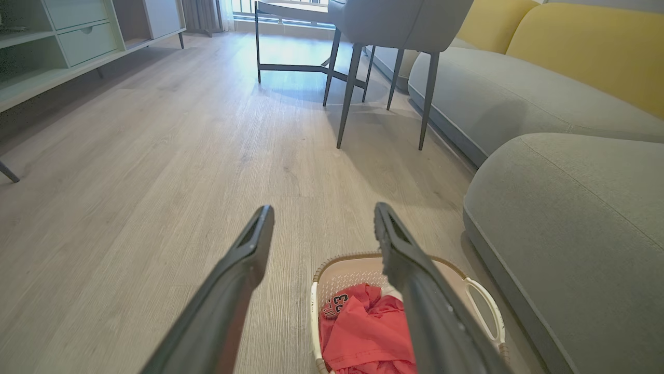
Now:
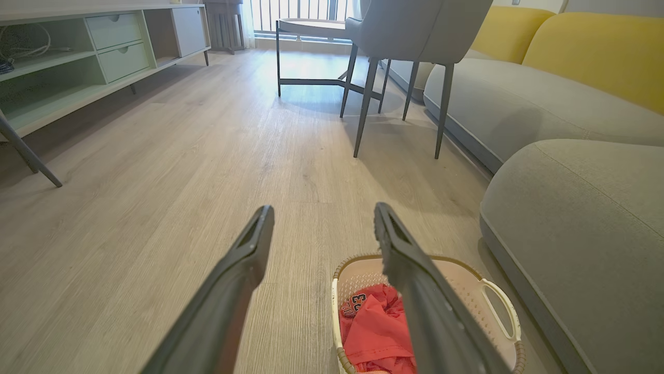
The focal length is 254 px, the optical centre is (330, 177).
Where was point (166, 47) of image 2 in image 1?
[136, 28]
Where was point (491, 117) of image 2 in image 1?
[475, 108]
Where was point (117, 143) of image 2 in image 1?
[81, 133]
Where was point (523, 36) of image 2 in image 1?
[508, 26]
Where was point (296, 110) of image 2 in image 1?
[277, 97]
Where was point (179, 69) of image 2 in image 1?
[152, 51]
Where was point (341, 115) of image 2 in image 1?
[324, 103]
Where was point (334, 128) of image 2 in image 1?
[317, 117]
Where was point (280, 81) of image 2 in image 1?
[260, 66]
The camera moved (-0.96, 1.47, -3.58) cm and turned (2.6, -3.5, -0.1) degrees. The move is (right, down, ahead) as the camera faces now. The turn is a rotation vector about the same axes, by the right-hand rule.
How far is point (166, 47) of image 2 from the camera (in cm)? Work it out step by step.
Match in image 1: (136, 28)
Lens distortion: too large to triangulate
Depth ≈ 173.5 cm
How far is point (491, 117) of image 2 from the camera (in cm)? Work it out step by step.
Match in image 1: (475, 108)
Lens distortion: small
Corrected for the turn = (475, 108) rotated by (-2.6, 3.5, 0.1) degrees = (495, 118)
Parallax in x = 495 - 491 = 4 px, too small to triangulate
Depth ≈ 105.9 cm
